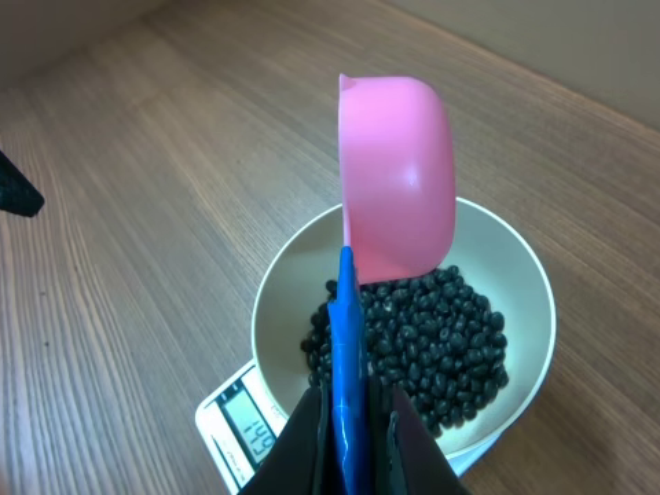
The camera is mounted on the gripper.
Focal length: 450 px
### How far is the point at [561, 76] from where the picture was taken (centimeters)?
I'd estimate 45.8 centimeters.

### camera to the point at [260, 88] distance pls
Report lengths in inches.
Somewhere near 22.8 inches.

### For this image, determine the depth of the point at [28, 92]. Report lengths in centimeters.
Looks like 71.5 centimeters.

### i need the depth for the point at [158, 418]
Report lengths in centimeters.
The camera is 35.4 centimeters from the point at [158, 418].

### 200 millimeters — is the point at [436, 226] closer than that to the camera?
yes

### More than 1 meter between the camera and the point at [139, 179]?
no

